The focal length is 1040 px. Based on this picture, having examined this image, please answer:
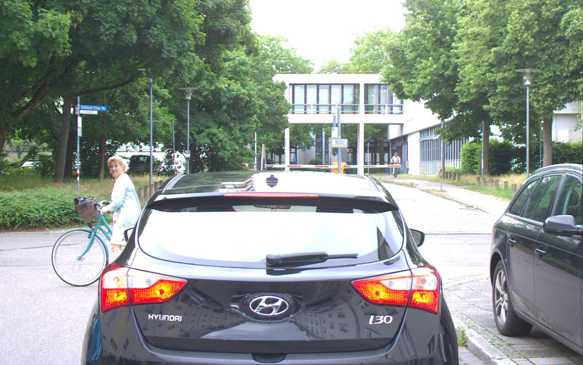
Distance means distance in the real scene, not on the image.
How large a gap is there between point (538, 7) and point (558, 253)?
119 feet

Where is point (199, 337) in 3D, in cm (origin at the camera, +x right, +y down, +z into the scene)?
(-38, 67, 443)

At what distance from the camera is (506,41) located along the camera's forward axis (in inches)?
1700

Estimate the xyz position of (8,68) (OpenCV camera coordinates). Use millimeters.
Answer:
(-8252, -3224, 30581)

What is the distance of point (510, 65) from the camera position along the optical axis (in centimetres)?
4263

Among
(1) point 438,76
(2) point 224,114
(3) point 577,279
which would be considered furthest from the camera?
(2) point 224,114

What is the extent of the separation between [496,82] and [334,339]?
130 feet

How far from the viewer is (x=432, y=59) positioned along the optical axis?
47.2 meters

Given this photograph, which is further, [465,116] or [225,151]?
[225,151]

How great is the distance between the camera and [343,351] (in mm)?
4376

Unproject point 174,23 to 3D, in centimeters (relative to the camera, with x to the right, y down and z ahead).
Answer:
(-333, -443, 3003)

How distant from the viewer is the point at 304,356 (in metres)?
4.39

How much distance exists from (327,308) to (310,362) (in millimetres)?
245

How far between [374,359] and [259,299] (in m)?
0.56

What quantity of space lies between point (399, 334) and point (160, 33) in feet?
84.6

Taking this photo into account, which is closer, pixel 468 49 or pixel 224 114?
pixel 468 49

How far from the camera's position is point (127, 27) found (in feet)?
94.2

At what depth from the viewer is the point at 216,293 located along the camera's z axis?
14.6 feet

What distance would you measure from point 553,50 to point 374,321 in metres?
39.3

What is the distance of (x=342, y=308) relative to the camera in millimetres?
4473

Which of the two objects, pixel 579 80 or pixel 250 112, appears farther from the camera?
pixel 250 112

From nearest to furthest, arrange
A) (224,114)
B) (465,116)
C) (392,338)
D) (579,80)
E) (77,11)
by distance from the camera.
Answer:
(392,338) → (77,11) → (579,80) → (465,116) → (224,114)

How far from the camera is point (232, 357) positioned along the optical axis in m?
4.39
